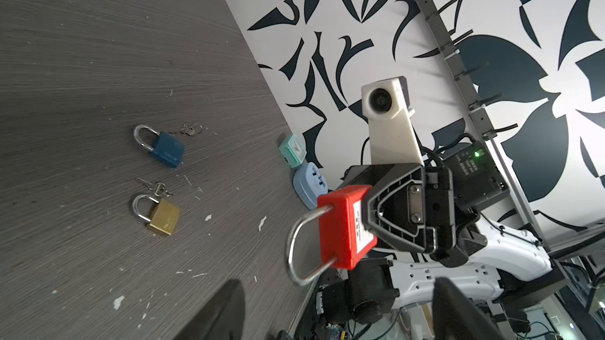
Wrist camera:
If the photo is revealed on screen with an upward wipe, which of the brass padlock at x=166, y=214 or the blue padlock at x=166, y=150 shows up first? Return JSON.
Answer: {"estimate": "the brass padlock"}
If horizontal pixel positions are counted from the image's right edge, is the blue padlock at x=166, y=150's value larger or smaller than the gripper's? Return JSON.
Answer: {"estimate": "larger"}
